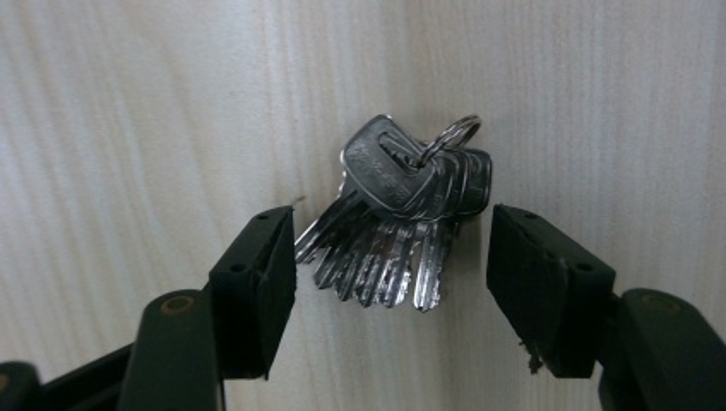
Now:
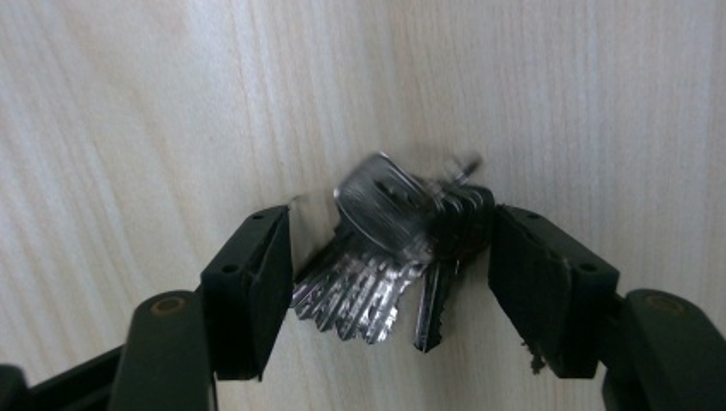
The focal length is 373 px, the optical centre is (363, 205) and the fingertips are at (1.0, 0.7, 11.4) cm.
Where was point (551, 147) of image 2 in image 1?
[554, 119]
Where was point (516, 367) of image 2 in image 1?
[509, 338]
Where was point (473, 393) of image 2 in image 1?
[467, 360]
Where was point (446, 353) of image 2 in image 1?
[442, 317]
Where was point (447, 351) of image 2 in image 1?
[443, 315]
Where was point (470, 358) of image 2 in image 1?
[465, 326]
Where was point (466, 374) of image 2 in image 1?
[461, 340]
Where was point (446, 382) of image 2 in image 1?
[441, 348]
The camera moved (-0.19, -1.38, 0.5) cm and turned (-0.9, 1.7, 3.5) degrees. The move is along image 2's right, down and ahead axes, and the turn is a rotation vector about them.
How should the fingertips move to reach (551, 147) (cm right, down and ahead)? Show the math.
Same point in image 1: (554, 119)
Lens distortion: small
Without the rotation = (554, 119) rotated by (0.9, -1.7, -3.5) degrees = (535, 103)
Shift in y = 103 − 147 = -44 px
Pixels from centre = 103 − 205 = -102 px
Depth = (focal length × move down − pixels from centre × move ahead) / shift = (373 × (-1.38) − (-102) × 0.5) / (-44) = (-514.74 − (-51)) / (-44) = -463.74 / (-44) = 10.5 cm
Right of the camera = (x − centre x) × depth / focal length = (551 − 363) × 10.5 / 373 = 5.3 cm
Down from the camera = (y − centre y) × depth / focal length = (147 − 205) × 10.5 / 373 = -1.6 cm
From the fingertips = (right, down, depth) − fingertips = (5.3, -1.6, 10.5) − (1.0, 0.7, 11.4) = (4.3, -2.3, -0.9) cm
If I closed now, would that point be between the fingertips? no
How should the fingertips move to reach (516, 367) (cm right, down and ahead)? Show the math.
Same point in image 1: (509, 338)
Lens distortion: small
Without the rotation = (509, 338) rotated by (0.9, -1.7, -3.5) degrees = (503, 321)
Shift in y = 321 − 367 = -46 px
Pixels from centre = 321 − 205 = 116 px
Depth = (focal length × move down − pixels from centre × move ahead) / shift = (373 × (-1.38) − 116 × 0.5) / (-46) = (-514.74 − 58) / (-46) = -572.74 / (-46) = 12.5 cm
Right of the camera = (x − centre x) × depth / focal length = (516 − 363) × 12.5 / 373 = 5.1 cm
Down from the camera = (y − centre y) × depth / focal length = (367 − 205) × 12.5 / 373 = 5.4 cm
From the fingertips = (right, down, depth) − fingertips = (5.1, 5.4, 12.5) − (1.0, 0.7, 11.4) = (4.1, 4.7, 1.1) cm
If I closed now, would that point be between the fingertips? no
